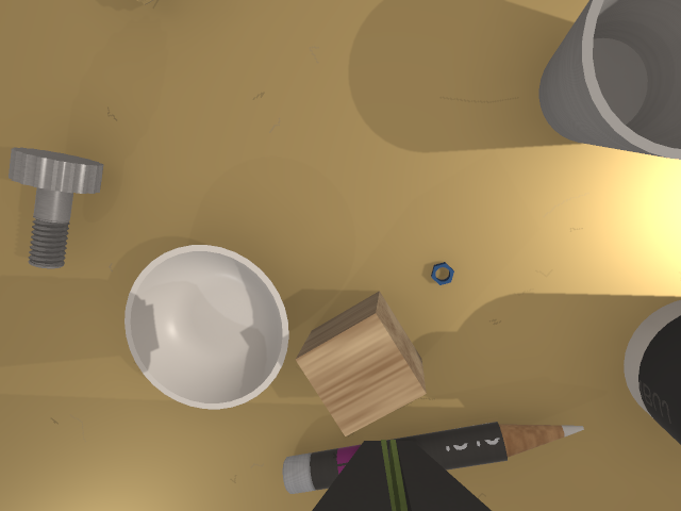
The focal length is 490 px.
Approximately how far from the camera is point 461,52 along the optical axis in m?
0.225

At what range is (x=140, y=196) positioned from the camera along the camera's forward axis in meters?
0.253

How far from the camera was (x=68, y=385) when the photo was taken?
276 mm

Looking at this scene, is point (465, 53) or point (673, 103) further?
point (465, 53)

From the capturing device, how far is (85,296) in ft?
0.873

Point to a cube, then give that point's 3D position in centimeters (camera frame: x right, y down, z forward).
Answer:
(362, 364), at (0.9, 4.7, 21.1)

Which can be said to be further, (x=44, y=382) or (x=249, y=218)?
(x=44, y=382)

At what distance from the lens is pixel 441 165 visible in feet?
0.767

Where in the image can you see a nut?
(444, 280)

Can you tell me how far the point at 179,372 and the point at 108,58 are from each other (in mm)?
161

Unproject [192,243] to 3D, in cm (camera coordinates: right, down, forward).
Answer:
(-7.7, -0.6, 25.4)

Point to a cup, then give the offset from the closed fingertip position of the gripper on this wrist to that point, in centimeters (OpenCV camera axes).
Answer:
(623,76), offset (11.2, -12.7, 10.1)

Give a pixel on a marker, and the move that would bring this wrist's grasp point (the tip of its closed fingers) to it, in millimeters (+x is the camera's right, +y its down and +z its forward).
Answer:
(436, 444), offset (36, 43, 126)

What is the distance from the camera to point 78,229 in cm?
26.0

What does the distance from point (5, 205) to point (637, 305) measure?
32.5 cm

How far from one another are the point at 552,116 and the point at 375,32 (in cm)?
8.8

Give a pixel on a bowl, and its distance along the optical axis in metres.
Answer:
[206,327], 0.256 metres

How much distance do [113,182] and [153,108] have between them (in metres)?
0.044

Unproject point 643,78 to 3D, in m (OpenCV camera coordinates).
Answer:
(0.132, -0.077, 0.214)

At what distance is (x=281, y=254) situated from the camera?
250 millimetres

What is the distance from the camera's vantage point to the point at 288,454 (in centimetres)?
26.7

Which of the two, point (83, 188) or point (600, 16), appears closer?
point (600, 16)

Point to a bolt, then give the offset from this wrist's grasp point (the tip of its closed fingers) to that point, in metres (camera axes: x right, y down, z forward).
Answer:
[52, 197], offset (-0.146, -0.076, 0.117)
